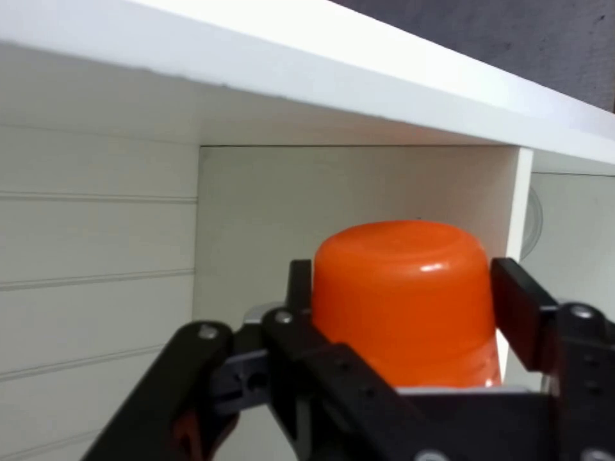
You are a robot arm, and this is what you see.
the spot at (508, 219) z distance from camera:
19.4 cm
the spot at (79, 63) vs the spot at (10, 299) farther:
the spot at (10, 299)
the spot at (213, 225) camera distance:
40.0 cm
